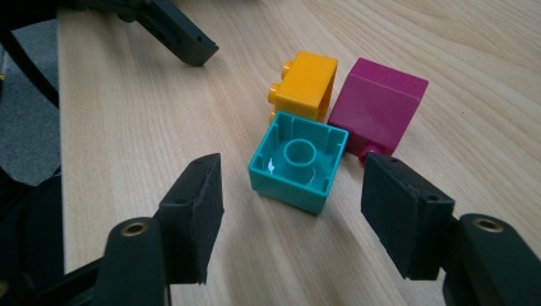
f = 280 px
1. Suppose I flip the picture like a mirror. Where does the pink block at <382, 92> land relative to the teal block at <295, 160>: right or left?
Left
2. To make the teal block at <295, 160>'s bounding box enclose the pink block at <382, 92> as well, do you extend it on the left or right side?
Right
